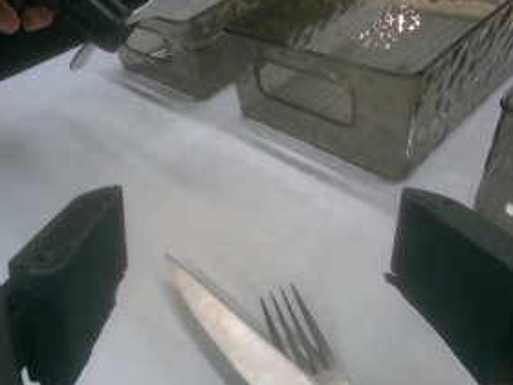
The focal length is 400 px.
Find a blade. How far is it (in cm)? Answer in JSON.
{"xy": [270, 373], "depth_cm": 17.1}
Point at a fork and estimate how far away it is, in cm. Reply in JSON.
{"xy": [310, 356], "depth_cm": 18.2}
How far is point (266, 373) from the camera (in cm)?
17.1
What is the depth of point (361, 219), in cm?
23.7
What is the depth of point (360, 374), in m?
0.17
